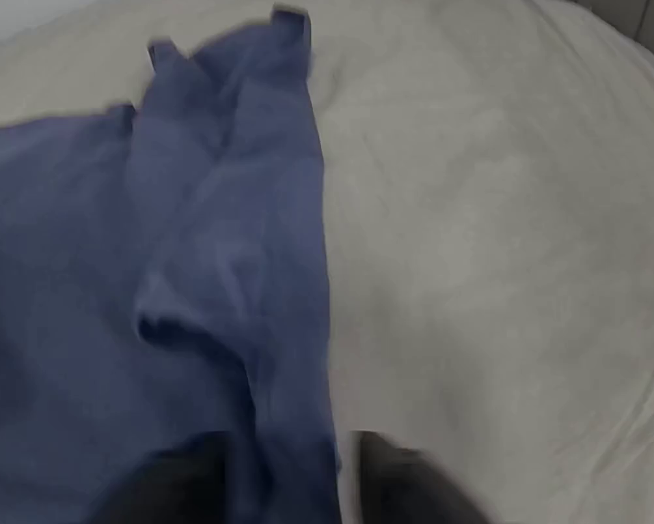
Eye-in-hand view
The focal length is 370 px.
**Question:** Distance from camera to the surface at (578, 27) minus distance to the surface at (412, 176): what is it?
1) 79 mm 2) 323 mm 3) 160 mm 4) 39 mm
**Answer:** 3

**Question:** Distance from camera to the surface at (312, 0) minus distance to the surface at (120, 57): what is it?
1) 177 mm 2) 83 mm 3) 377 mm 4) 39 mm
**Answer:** 2

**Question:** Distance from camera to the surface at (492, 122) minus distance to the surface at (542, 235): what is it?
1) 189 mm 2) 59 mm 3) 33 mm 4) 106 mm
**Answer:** 2

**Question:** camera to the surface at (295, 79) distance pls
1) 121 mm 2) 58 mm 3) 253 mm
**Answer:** 3

